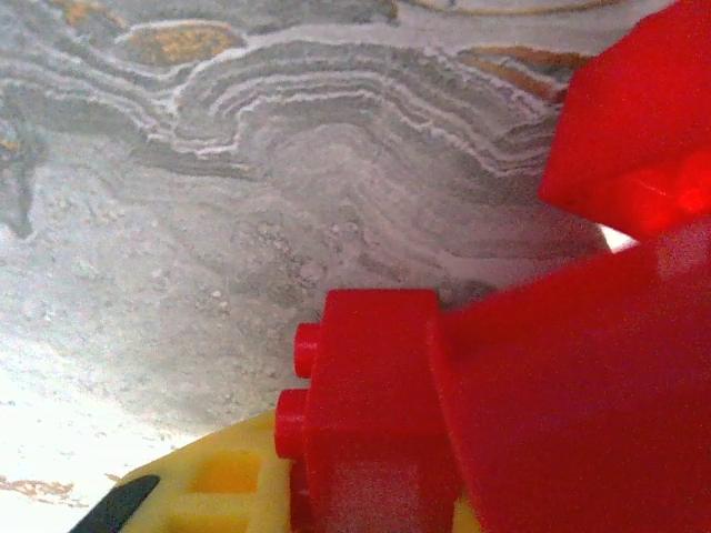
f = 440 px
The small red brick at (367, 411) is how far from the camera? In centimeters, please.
5.5 centimeters
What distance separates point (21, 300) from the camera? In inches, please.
3.1 inches
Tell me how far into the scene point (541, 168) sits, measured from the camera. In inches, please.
2.7 inches
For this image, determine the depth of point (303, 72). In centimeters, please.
6.1 centimeters
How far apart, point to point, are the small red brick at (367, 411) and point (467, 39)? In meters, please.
0.052 meters
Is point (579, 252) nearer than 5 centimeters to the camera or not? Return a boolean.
false
